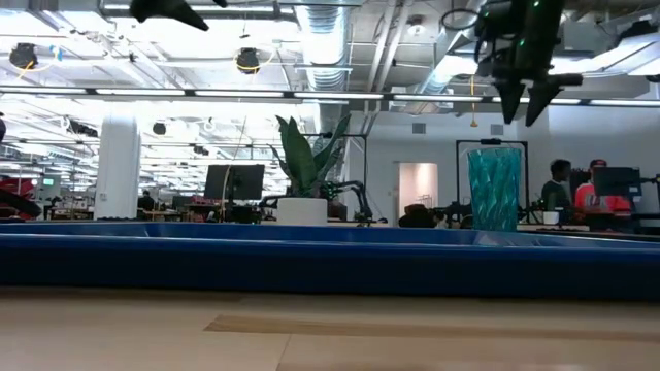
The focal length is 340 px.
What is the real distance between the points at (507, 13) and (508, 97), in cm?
14.3
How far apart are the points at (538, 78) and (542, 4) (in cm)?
11.7
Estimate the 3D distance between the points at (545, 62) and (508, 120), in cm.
10.3
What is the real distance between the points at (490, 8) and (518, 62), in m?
0.12
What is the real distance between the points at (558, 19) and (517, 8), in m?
0.07
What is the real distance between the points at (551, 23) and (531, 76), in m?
0.08
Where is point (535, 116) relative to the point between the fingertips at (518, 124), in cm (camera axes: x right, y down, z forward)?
2.6, -1.1, -0.8
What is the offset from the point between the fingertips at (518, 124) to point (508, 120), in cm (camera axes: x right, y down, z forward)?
-2.5, -0.4, -1.6
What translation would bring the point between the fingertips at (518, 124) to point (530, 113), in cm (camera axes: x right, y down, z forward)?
2.4, -1.9, 0.3
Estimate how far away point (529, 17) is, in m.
0.55
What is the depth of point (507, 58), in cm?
59.3
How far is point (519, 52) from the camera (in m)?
0.57
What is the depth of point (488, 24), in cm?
60.8
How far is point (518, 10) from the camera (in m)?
0.58
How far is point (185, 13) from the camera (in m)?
0.51
